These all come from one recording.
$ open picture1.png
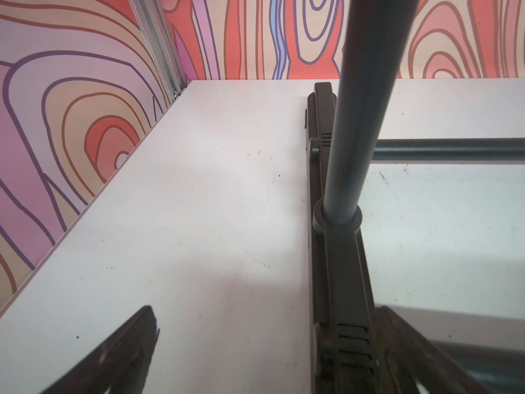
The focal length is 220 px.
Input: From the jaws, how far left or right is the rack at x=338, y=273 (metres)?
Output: 0.046 m to the right
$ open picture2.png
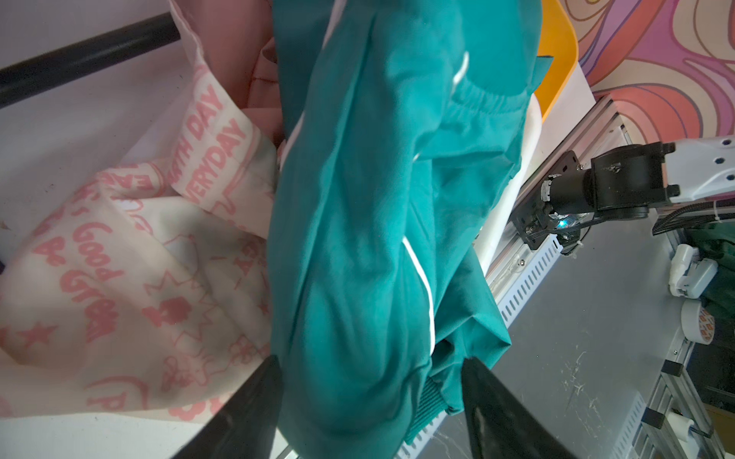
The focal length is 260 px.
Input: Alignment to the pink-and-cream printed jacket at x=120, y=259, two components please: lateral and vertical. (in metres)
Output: 0.105 m to the left / 0.027 m up
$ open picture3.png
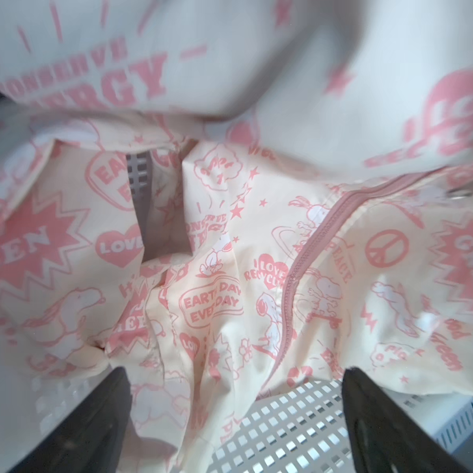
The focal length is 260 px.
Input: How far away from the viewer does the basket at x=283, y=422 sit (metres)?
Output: 0.270 m
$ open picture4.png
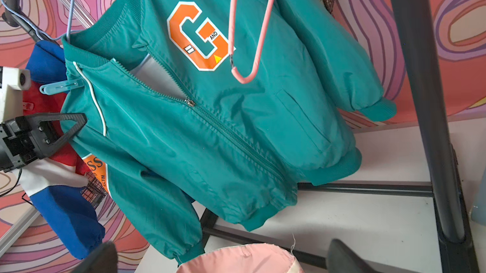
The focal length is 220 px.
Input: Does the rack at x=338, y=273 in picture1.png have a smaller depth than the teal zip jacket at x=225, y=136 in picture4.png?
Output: yes
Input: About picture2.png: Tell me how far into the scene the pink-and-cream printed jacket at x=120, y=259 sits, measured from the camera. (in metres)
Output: 0.108 m
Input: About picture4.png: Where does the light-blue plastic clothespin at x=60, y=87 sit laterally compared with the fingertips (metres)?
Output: 0.277 m to the left
